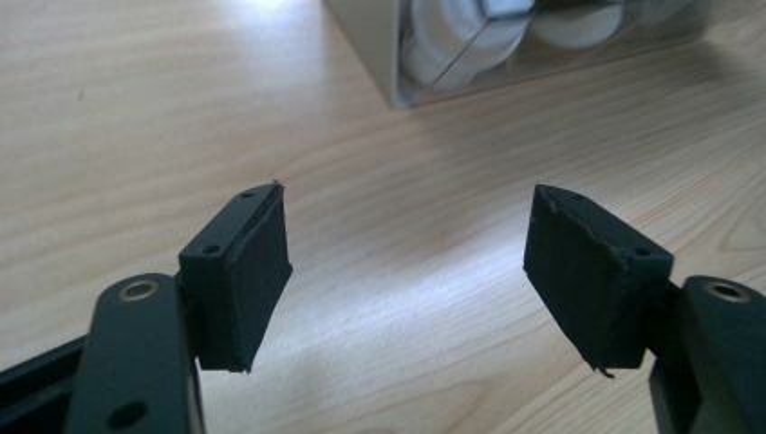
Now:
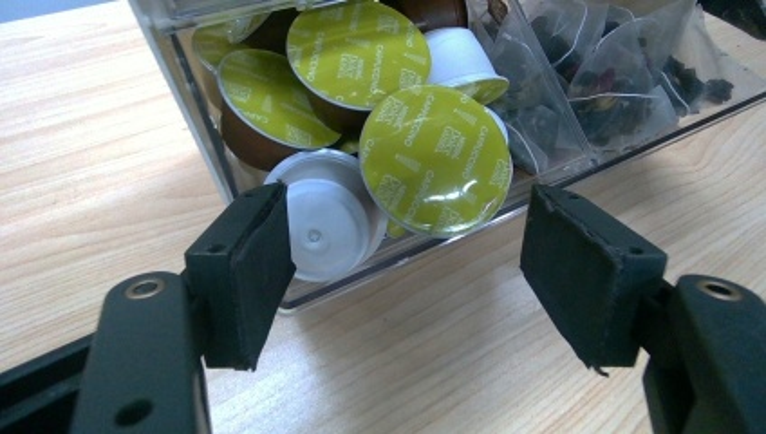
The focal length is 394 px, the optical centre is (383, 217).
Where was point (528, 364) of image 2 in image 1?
[621, 175]
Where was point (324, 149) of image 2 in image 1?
out of view
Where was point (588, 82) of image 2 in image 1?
out of view
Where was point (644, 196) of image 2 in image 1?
[712, 75]
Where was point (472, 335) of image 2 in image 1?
[571, 151]
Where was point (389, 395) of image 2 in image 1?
[505, 182]
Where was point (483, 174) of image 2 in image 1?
out of view
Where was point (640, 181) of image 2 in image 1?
[708, 64]
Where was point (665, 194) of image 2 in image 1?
[731, 75]
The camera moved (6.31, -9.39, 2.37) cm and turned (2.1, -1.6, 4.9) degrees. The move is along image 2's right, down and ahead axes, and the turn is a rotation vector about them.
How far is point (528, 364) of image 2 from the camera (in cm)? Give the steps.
Match in image 1: (621, 175)
Lens distortion: small
With the camera's turn undone = (621, 175) rotated by (-2.1, 1.6, -4.9) degrees = (631, 168)
Disparity in y = 168 − 364 = -196 px
Pixels from centre = 168 − 217 = -49 px
Depth = (focal length × move down − pixels from centre × move ahead) / disparity = (394 × (-9.39) − (-49) × 2.37) / (-196) = (-3699.66 − (-116.13)) / (-196) = -3583.53 / (-196) = 18.3 cm
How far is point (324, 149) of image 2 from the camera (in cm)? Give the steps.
Match in image 1: out of view, so can't triangulate
Depth ≈ 15.3 cm
